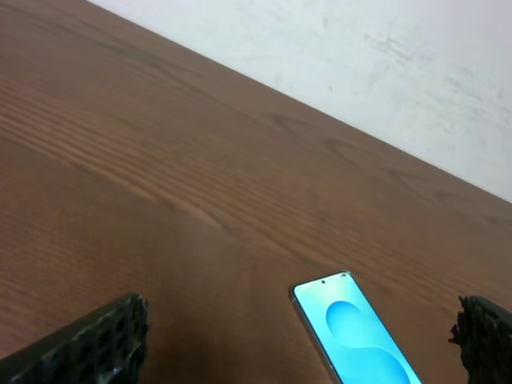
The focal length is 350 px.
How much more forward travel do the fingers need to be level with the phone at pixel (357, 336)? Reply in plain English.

Approx. 5.1 inches.

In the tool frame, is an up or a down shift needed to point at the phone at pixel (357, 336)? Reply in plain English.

Move down.

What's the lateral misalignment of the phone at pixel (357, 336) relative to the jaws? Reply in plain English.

Best guess: 1.8 inches to the right.

